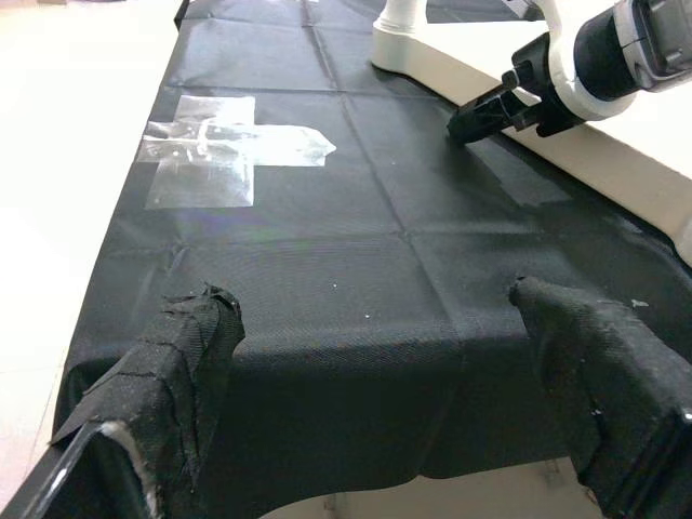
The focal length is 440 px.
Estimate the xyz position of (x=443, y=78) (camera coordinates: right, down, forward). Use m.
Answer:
(0.092, -0.178, 0.419)

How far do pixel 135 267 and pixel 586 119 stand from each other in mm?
282

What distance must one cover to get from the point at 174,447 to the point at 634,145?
13.24 inches

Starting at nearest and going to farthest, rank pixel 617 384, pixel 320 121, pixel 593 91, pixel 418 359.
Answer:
pixel 617 384, pixel 418 359, pixel 593 91, pixel 320 121

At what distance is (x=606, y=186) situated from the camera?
320 millimetres

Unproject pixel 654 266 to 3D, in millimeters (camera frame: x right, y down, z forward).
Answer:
(197, 1, 281)

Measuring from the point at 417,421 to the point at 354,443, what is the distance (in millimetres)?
35

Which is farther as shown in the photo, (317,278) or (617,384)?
(317,278)

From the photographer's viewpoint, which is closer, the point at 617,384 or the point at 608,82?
the point at 617,384

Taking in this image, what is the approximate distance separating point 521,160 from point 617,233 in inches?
3.77

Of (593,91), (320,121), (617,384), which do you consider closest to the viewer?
(617,384)

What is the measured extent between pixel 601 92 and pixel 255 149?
22.7 centimetres

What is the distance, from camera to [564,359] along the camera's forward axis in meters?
0.082

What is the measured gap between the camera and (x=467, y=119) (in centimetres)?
34.4

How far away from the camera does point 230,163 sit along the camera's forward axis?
30.5cm

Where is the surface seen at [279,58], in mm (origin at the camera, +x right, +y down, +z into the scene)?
(-71, -213, 453)

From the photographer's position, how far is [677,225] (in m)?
0.289

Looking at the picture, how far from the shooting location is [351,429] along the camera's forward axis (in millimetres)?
224

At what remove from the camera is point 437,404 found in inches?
8.82

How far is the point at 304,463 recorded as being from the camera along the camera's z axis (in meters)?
0.232

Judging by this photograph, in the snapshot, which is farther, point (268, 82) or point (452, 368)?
point (268, 82)

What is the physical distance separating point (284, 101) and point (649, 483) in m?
0.378

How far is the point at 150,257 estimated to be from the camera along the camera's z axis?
0.233 meters
